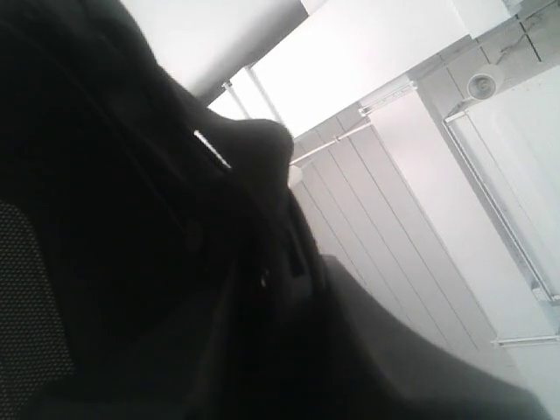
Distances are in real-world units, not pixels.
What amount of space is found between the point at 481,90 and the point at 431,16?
0.505 m

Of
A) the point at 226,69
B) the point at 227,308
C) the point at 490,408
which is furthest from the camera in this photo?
the point at 226,69

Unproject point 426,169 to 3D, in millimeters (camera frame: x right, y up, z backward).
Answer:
(1004, 147, -2939)

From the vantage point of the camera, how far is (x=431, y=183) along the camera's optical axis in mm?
2940

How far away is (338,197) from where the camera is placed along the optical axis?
17.113 feet

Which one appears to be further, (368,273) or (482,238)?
(368,273)

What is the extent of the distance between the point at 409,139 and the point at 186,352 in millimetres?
3076

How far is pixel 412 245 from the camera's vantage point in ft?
14.042

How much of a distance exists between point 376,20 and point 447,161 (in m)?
0.992

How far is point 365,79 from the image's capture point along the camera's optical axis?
2812 millimetres

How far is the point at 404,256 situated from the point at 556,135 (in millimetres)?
2443

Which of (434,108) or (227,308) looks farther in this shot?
(434,108)

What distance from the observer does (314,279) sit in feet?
0.355

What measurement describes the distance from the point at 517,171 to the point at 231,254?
263.5cm

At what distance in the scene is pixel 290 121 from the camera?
11.484 feet

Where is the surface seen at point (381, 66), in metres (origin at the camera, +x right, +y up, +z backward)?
(0.639, 0.770, -2.684)

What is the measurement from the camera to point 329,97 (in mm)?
3098

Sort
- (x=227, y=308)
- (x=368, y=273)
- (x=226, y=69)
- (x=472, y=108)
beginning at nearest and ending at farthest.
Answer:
1. (x=227, y=308)
2. (x=472, y=108)
3. (x=226, y=69)
4. (x=368, y=273)

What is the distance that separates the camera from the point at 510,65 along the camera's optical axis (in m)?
3.544

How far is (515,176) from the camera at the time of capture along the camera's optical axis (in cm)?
240.1

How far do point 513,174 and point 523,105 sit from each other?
0.386 metres

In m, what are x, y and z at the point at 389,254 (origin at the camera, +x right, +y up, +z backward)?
(1.186, -0.677, -4.614)

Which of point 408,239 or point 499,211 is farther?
point 408,239
